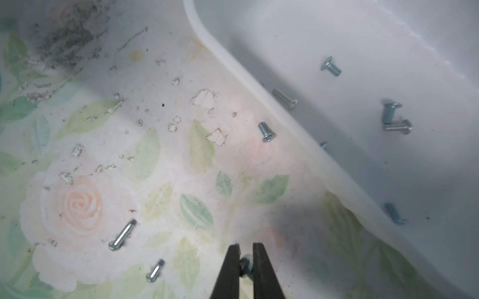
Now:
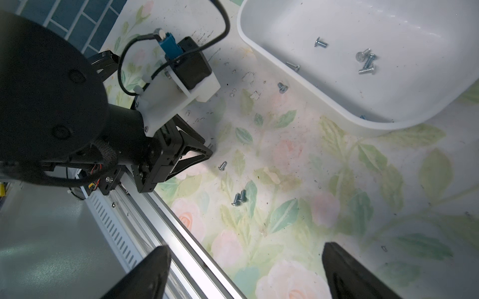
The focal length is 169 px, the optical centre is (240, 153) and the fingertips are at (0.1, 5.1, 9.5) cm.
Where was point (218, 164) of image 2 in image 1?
[146, 265]
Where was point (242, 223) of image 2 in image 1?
out of view
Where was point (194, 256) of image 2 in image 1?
out of view
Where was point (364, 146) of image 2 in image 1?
[387, 248]
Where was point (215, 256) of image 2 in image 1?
out of view
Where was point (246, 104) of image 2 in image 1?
[201, 151]
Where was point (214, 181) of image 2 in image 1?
[140, 296]
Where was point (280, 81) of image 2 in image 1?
[262, 120]
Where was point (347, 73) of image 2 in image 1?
[367, 126]
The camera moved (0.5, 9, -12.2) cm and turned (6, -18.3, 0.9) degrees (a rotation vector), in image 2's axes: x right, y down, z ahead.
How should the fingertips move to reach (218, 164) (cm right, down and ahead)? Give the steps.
In image 1: (146, 265)
Lens distortion: small
Without the rotation = (146, 265) rotated by (-6, 18.3, -0.9) degrees = (205, 278)
Shift in y = 278 - 164 = 114 px
Pixels from centre = 278 - 153 = 125 px
Depth = (focal length · move down - pixels from centre · move ahead) / shift = (169 · 9 - 125 · (-12.2)) / 114 = (1521 - (-1525)) / 114 = 3046 / 114 = 26.7 cm
Right of the camera ≈ -3.6 cm
Down from the camera ≈ 1.6 cm
Offset = (right, down, depth) - fingertips = (-3.6, 1.6, 26.7) - (0.1, 5.1, 9.5) = (-3.7, -3.5, 17.2) cm
Between the fingers? no
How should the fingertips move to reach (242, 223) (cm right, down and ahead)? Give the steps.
In image 1: out of view, so can't triangulate
Depth by eye ≈ 24.5 cm
Right of the camera ≈ 0.2 cm
Down from the camera ≈ 9.4 cm
Offset = (right, down, depth) - fingertips = (0.2, 9.4, 24.5) - (0.1, 5.1, 9.5) = (0.1, 4.3, 15.0) cm
Between the fingers? no
